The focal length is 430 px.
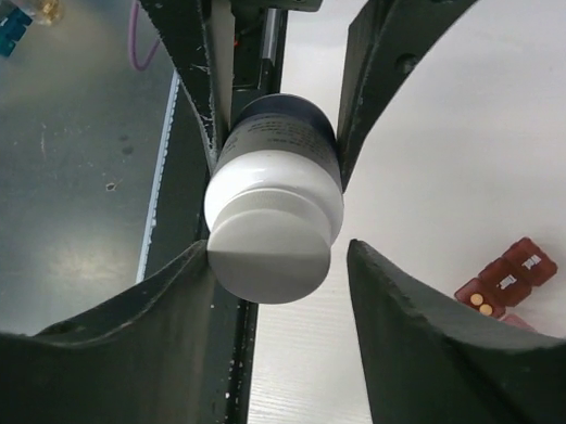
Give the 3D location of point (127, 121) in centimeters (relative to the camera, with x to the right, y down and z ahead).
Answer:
(-20.2, -11.7, 54.9)

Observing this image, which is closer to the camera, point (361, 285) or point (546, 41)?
point (361, 285)

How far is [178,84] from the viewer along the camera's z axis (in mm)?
543

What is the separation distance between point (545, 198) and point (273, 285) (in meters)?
0.37

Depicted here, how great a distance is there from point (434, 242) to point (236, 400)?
10.03 inches

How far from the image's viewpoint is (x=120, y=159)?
53.7 centimetres

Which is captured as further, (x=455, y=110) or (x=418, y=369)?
(x=455, y=110)

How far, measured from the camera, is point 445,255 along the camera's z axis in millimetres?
414

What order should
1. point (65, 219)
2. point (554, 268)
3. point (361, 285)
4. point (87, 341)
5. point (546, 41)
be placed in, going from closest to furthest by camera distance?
point (87, 341), point (361, 285), point (554, 268), point (546, 41), point (65, 219)

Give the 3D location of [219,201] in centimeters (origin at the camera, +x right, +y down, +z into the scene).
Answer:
(-2.2, -0.4, 14.6)

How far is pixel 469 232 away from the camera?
413 mm

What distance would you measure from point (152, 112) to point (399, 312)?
516 mm

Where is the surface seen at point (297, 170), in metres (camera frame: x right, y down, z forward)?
(0.005, -0.013, 0.138)

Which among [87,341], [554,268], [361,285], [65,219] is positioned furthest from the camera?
[65,219]

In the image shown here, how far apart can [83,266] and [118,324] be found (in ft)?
1.58

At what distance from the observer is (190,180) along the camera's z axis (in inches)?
19.76

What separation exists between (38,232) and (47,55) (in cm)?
27.2

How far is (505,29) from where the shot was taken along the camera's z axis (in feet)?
1.49

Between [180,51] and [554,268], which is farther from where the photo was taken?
[554,268]

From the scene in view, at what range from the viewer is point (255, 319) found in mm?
449

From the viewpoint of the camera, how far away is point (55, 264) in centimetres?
52.2

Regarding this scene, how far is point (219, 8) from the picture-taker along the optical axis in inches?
5.84

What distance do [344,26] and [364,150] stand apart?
0.16 meters
